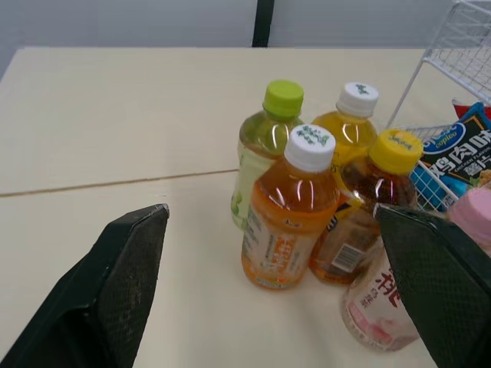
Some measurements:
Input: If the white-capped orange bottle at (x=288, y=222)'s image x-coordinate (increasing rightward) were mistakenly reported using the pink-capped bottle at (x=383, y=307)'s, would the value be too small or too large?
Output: too large
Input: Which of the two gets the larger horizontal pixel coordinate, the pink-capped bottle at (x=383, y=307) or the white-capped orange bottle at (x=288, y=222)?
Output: the pink-capped bottle
